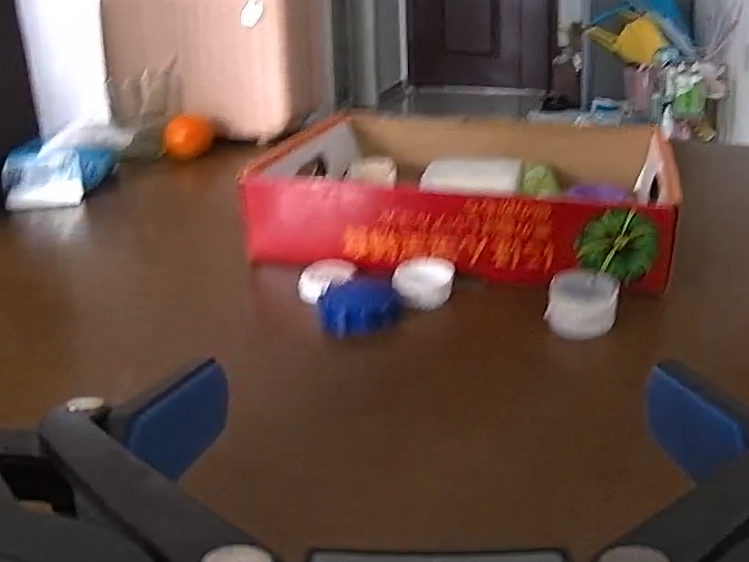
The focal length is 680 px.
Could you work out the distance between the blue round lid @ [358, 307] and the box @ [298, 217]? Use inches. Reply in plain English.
About 4.3 inches, straight-line.
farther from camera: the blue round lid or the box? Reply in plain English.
It's the box.
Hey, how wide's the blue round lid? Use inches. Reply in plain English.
About 2.0 inches.
